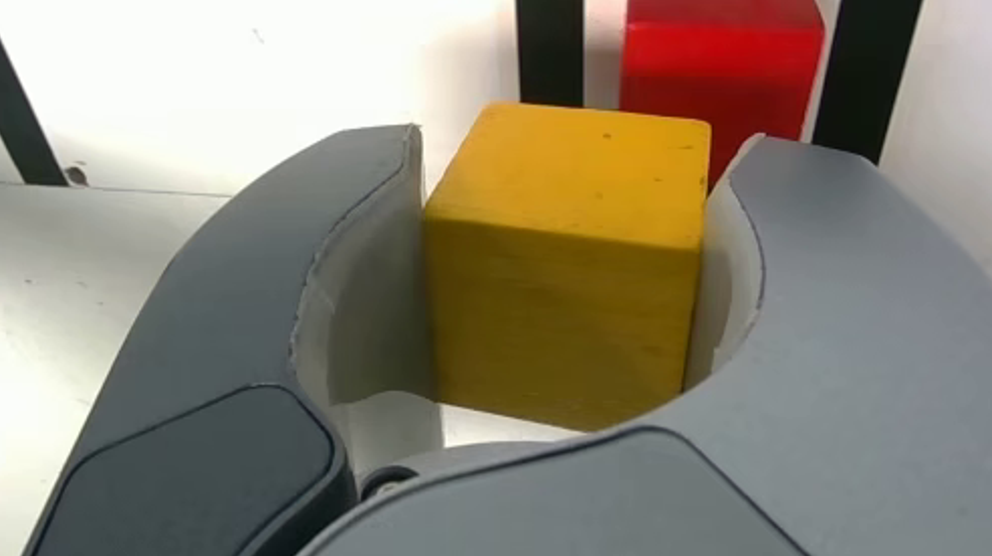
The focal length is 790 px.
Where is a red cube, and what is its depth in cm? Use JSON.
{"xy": [722, 43], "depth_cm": 16.0}
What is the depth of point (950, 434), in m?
0.06
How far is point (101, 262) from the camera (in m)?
0.31
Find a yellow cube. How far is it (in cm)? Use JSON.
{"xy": [611, 301], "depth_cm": 10.7}
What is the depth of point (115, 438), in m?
0.07
